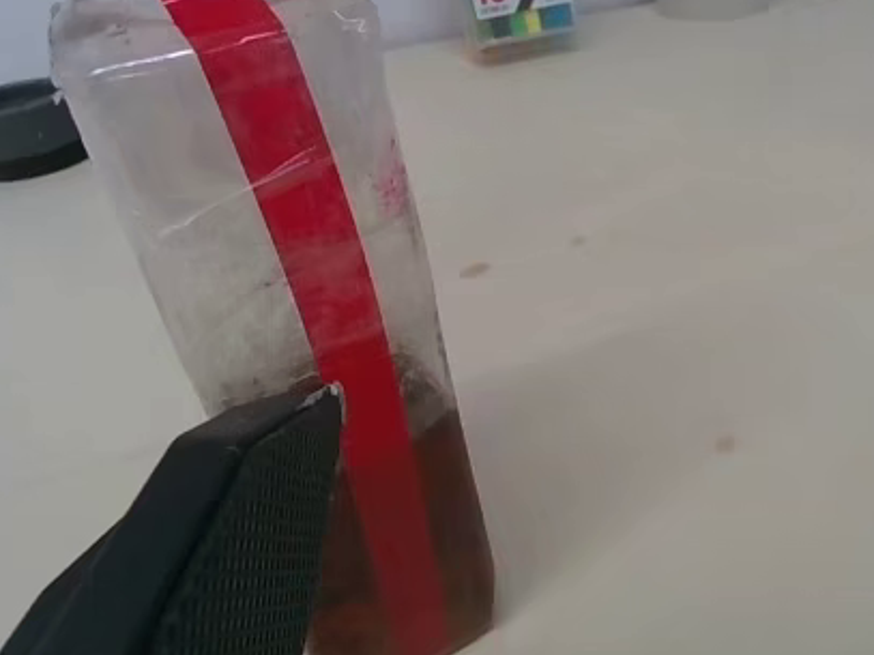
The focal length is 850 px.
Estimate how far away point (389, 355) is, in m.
0.138
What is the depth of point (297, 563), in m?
0.087
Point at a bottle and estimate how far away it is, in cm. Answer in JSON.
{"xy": [215, 59], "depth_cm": 10.8}
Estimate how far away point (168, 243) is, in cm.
11.7
